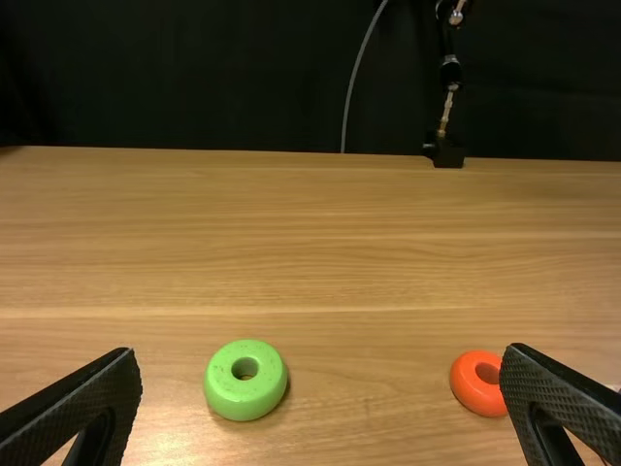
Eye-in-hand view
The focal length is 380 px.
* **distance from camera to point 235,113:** 66.7 cm
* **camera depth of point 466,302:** 33.1 cm
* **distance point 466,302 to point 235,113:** 50.9 cm
